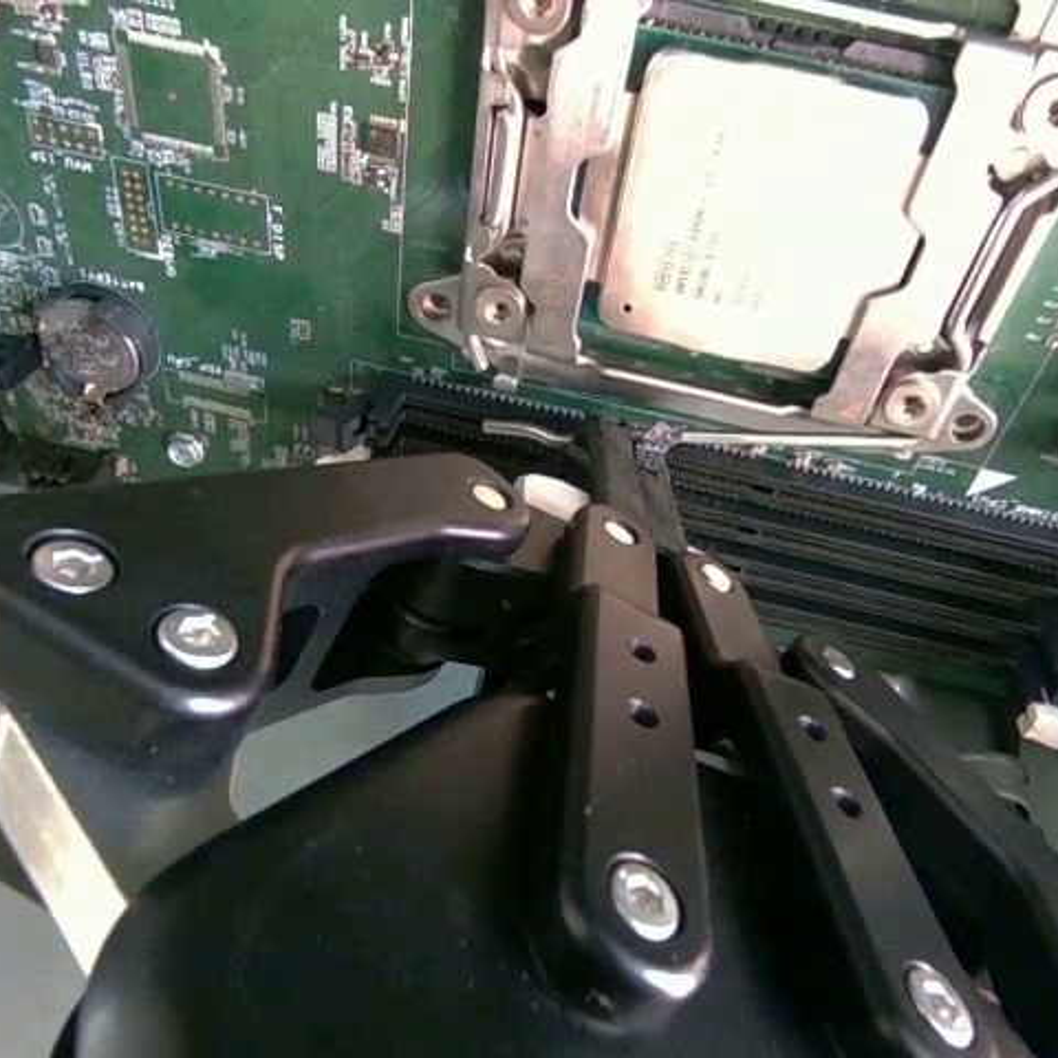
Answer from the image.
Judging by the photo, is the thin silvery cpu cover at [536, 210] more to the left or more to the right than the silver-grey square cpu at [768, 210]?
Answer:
left
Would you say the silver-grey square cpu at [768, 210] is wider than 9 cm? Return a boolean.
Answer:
false
